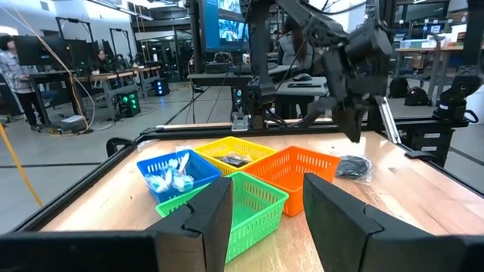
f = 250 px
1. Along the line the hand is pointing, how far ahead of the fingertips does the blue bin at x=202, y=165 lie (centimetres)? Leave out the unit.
31.7
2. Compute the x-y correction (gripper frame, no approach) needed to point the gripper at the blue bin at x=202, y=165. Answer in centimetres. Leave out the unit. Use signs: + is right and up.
(-9.0, -14.9)
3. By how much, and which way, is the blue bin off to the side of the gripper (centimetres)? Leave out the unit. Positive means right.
-9.0
